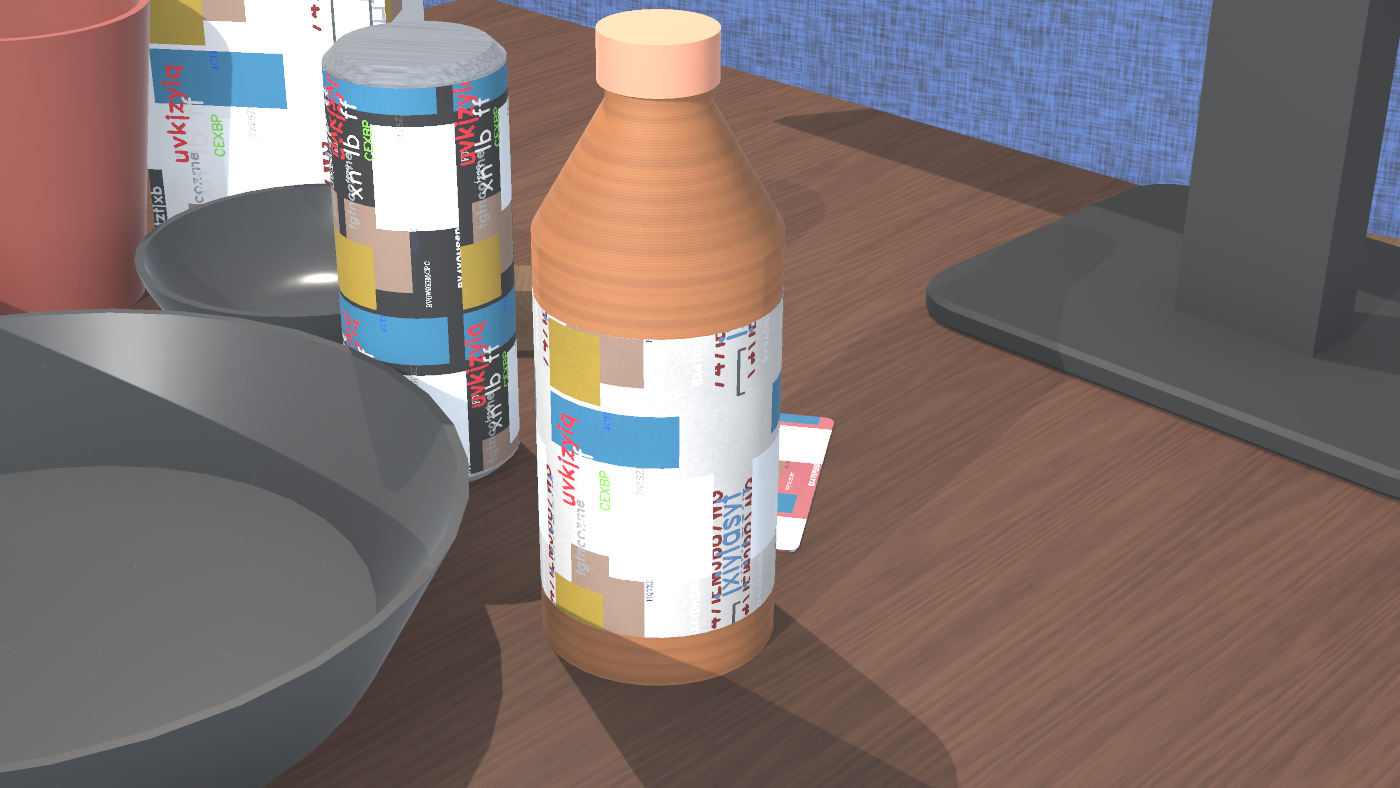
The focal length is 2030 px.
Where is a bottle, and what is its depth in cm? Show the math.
Location: (658, 371)
Edges: (534, 347), (781, 347)
Size in the image = 781 - 534 = 247 px
True size ≈ 6.2 cm
Distance from the camera = focal length * true size / size in the image = 2030 * 6.2 / 247 = 51.0 cm
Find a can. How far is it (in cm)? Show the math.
Location: (428, 218)
Edges: (413, 21), (425, 391)
Size in the image = sqrt((425 - 413)^2 + (391 - 21)^2) = 370 px
True size ≈ 10.9 cm
Distance from the camera = focal length * true size / size in the image = 2030 * 10.9 / 370 = 59.8 cm
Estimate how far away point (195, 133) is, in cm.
77.2
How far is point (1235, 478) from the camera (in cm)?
63.4
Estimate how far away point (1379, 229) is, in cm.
279.9
